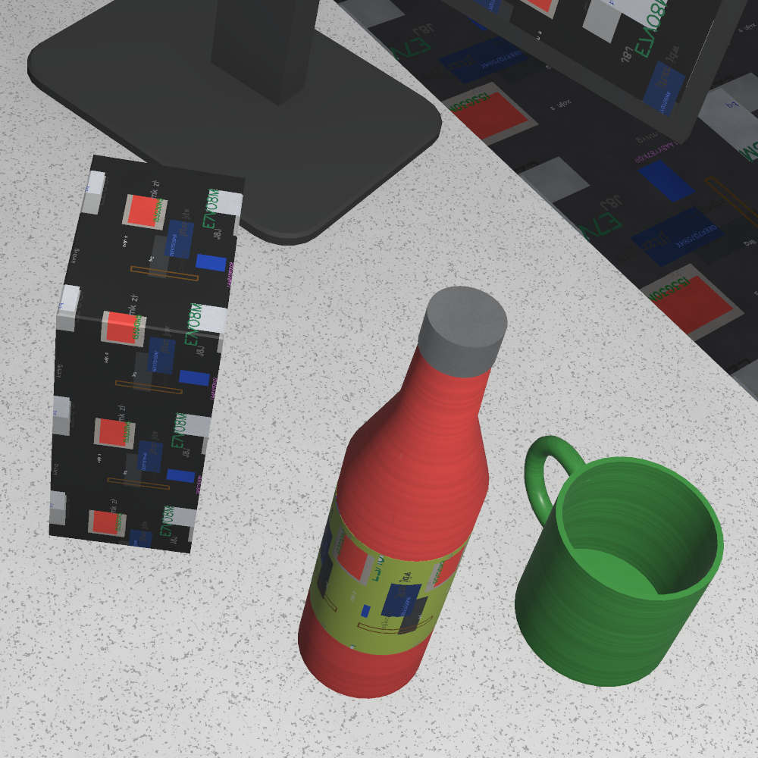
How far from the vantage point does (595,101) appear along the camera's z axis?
2.119 meters

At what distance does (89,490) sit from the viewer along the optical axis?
0.722 meters

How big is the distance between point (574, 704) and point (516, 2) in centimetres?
35.0

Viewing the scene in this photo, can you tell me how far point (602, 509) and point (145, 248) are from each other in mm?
263

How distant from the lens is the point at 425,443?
60.2 cm

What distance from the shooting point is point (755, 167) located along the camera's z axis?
2.090 metres

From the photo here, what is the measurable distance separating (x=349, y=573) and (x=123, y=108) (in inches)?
15.62

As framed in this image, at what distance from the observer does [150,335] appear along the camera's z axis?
2.098ft

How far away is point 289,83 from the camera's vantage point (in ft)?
3.152

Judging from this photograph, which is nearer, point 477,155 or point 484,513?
point 484,513

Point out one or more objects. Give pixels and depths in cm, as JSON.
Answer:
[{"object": "mug", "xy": [624, 545], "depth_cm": 79.0}, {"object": "box", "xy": [140, 352], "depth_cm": 64.7}]

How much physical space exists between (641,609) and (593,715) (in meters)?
0.071

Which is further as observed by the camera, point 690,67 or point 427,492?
point 690,67

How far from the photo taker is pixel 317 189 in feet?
3.032

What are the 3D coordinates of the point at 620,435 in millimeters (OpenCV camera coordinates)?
(131, 31, 857)

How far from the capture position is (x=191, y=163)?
0.920 metres

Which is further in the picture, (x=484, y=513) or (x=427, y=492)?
(x=484, y=513)

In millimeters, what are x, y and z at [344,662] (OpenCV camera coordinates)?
(-15, 127, 705)
